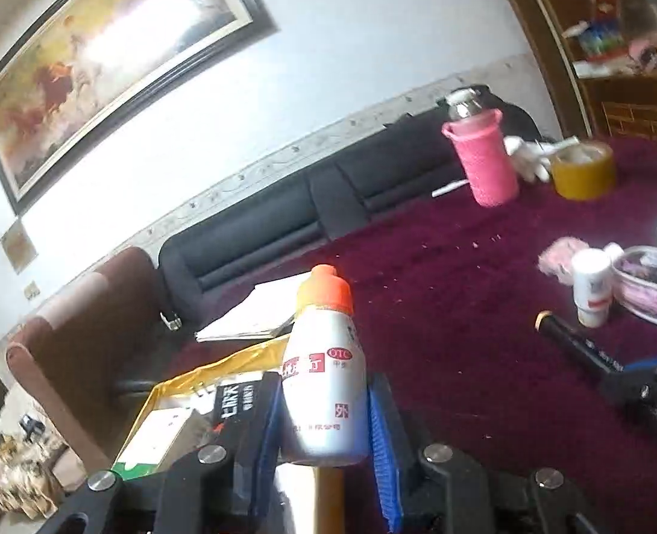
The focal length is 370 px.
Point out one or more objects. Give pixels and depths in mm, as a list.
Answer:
- marker (575,341): 188 mm
- yellow box (181,393): 402 mm
- orange cap (325,292): 129 mm

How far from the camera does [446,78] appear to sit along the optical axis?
1.603 m

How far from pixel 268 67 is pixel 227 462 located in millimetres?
1837

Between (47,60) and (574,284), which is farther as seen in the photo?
(47,60)

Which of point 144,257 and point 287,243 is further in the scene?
point 144,257

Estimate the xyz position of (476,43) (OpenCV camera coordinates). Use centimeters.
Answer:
(75.1, -114.7, 153.2)

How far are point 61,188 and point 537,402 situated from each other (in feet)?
7.732

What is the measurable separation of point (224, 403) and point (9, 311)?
9.382 feet

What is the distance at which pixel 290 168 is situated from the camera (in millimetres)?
1754

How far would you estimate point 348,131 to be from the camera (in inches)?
66.91

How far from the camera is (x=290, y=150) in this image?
1725 mm

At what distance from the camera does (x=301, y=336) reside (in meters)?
0.118

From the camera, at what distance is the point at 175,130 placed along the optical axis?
1.671m

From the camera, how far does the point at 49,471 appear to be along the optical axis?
113.8 cm

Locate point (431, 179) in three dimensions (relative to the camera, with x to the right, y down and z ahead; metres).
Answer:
(0.434, -0.371, 1.500)

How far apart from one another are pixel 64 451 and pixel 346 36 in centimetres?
234.5

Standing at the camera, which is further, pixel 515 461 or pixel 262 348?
pixel 262 348

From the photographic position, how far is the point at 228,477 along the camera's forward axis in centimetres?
7.2
